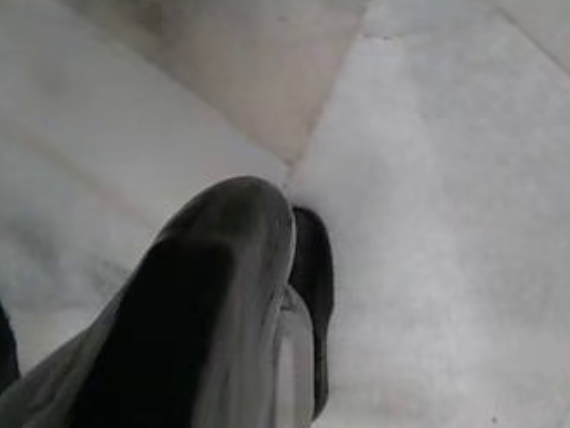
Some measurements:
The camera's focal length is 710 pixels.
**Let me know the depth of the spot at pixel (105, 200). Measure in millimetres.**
617 mm

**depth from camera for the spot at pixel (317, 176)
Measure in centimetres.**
59.6 cm

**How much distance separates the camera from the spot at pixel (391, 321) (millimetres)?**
606 mm

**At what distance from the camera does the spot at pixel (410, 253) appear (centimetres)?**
59.7 cm

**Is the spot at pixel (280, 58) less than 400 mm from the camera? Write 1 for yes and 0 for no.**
0

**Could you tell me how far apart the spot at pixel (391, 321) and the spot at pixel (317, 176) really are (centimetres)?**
14.0 cm

